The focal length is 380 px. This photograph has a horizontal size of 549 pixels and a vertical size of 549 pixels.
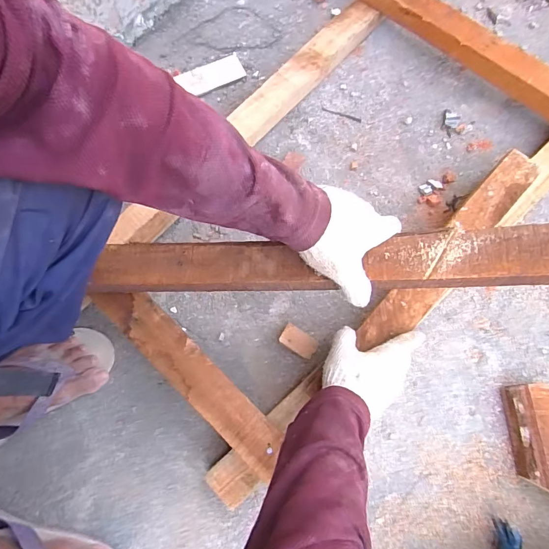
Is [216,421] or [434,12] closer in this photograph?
[216,421]

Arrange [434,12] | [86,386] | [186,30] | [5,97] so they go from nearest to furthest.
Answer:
[5,97] < [86,386] < [434,12] < [186,30]

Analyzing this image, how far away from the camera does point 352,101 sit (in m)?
0.723

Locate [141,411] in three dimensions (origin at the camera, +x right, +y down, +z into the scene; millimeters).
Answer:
(-191, 197, 540)

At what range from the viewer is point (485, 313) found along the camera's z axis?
0.586m

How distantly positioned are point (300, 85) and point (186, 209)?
1.513 ft

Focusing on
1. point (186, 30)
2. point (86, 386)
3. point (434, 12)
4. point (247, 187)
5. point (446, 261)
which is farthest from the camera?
point (186, 30)

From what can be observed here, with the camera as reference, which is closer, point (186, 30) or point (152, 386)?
point (152, 386)

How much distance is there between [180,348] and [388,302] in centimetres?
28.7

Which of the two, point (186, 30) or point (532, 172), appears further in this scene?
point (186, 30)

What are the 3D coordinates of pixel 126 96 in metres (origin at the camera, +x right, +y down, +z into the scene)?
(-0.098, -0.117, 0.252)

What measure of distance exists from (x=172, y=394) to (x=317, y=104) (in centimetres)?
56.9

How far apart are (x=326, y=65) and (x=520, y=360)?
59.3 cm

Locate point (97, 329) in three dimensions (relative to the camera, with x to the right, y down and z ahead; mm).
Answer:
(-268, 85, 571)

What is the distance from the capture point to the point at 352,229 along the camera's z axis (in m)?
0.403

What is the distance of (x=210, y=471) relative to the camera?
1.580 ft

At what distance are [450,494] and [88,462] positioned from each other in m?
0.491

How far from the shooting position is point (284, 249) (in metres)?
0.435

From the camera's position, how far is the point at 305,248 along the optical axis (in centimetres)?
37.1

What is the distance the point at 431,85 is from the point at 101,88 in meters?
0.682

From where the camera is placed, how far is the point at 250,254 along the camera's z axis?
440mm

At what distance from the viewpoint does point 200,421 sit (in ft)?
1.759

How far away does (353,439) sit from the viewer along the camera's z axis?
357 mm
